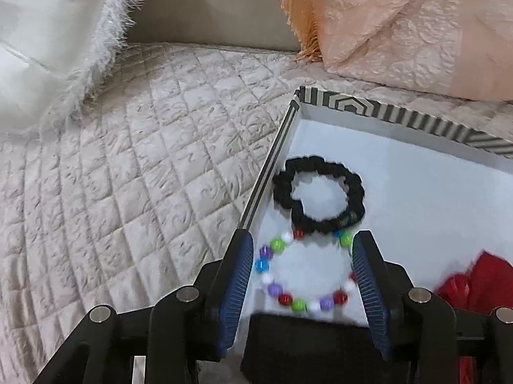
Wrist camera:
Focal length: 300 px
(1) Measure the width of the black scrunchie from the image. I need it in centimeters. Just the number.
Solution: 6.5
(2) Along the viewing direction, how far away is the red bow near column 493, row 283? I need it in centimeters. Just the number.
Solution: 16.0
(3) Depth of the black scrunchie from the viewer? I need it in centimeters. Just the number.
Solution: 20.0
